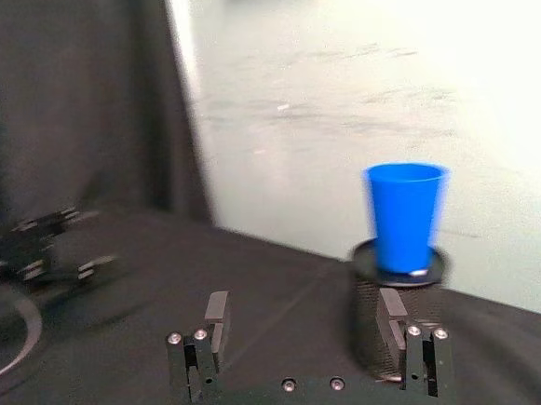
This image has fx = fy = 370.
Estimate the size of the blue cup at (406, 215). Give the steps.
Actual size ~ 9.5 cm
Edge pixels: (406, 163), (406, 273)
Apparent size = 273 - 163 = 110 px
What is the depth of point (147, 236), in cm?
64.3
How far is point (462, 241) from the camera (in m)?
0.674
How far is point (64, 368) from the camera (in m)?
0.351
